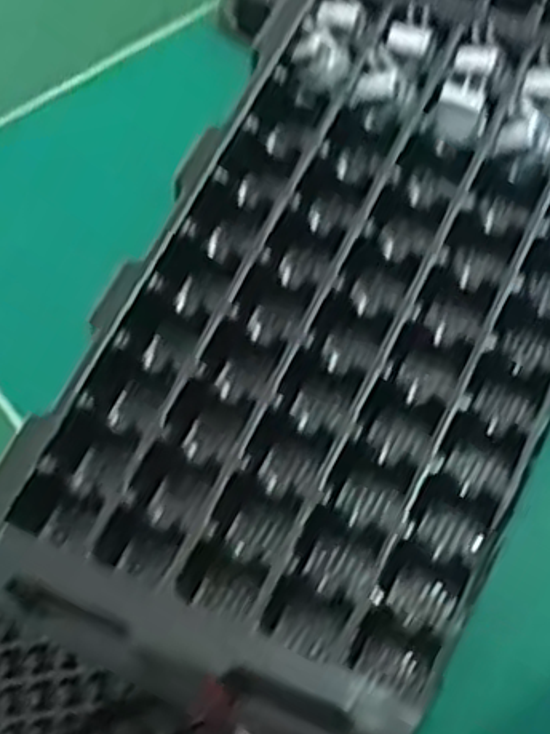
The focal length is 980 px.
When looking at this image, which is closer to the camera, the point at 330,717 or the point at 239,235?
the point at 330,717

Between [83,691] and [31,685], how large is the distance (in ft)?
0.192

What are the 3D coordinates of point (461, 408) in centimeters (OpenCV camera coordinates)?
(8.1, 1.8, 42.3)

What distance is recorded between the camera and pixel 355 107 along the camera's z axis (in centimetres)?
50.8

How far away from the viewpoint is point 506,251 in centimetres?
46.5

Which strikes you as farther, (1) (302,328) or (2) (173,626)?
(1) (302,328)

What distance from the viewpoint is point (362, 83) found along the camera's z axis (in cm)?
51.4

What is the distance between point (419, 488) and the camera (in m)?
0.403

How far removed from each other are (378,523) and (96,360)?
0.470 feet

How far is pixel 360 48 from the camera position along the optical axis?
523 mm

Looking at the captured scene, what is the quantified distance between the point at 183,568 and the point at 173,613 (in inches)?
0.73

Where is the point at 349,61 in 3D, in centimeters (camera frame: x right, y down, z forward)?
(3.9, -14.7, 51.9)

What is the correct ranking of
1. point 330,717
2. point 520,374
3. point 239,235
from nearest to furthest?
point 330,717 < point 520,374 < point 239,235

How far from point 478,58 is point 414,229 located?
0.331ft

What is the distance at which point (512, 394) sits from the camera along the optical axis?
1.402 feet

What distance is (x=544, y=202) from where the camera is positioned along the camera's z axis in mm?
469

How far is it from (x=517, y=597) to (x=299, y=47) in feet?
0.966

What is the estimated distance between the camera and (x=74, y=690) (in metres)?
0.996

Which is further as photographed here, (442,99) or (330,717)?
(442,99)

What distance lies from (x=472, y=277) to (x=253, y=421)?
124 millimetres

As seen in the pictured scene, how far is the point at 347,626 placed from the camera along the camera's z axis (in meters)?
0.375

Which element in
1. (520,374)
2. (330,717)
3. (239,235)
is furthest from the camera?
(239,235)

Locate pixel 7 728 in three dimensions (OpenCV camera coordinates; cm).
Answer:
(-27.6, 37.2, 99.6)
